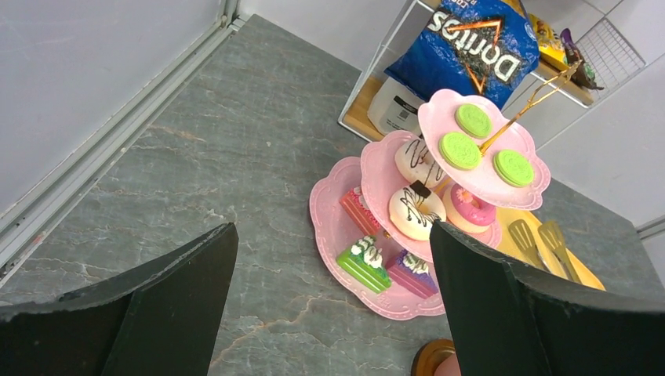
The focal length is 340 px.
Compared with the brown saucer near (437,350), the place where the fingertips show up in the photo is higher.
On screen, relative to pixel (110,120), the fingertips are lower.
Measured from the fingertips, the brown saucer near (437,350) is 36 centimeters away.
